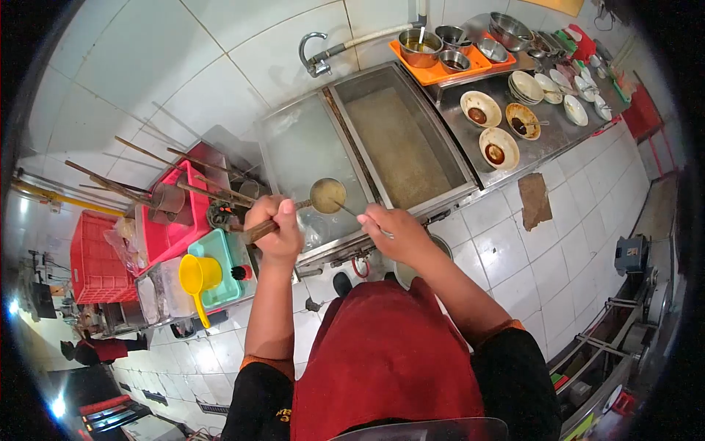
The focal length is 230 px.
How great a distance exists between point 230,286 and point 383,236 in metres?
0.635

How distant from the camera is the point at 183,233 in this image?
794mm

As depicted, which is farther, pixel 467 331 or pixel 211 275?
pixel 211 275

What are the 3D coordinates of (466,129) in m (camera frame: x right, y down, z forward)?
(0.420, -0.327, 0.674)

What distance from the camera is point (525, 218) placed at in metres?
1.358

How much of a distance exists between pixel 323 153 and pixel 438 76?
0.493 m

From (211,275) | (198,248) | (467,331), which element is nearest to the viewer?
(467,331)

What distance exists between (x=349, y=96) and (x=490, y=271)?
1443 mm

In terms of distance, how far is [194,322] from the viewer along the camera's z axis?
122.4cm

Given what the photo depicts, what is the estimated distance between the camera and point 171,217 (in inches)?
29.46

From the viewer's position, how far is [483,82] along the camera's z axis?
692 millimetres

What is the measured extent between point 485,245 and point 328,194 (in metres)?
1.300

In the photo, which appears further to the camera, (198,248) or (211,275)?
(198,248)

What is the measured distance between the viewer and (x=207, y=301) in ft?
2.417

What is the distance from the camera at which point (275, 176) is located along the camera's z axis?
2.477 ft

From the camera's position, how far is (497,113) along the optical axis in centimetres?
60.4

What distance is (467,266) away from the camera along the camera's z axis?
1.455 m

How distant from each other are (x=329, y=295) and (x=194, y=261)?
1027 mm

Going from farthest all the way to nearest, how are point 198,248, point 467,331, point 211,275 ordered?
1. point 198,248
2. point 211,275
3. point 467,331

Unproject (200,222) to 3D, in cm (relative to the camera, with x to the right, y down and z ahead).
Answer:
(-57.6, 0.2, 75.0)

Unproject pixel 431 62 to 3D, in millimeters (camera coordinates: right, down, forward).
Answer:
(282, -538, 586)

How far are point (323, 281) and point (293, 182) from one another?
964 millimetres
